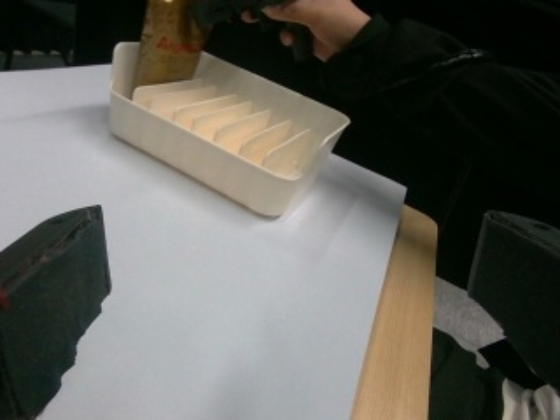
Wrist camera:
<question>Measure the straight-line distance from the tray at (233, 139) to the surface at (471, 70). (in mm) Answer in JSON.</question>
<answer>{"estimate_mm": 242}</answer>
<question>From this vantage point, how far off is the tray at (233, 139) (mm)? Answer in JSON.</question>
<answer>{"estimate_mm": 379}</answer>
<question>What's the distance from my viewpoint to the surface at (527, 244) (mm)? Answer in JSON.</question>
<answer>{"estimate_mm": 77}</answer>
